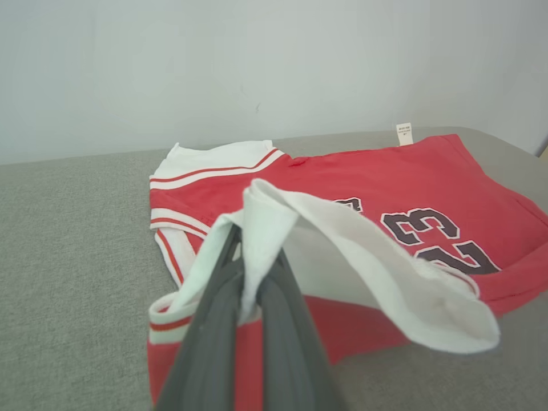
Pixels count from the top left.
> Please tell me the depth of pixel [194, 73] as seen from the camera.
Approximately 47.7 cm
> What is the distance between the camera and pixel [136, 120]?
Approximately 47.4 cm
> Check: pixel [508, 19] nearer than 140 cm to camera?
Yes
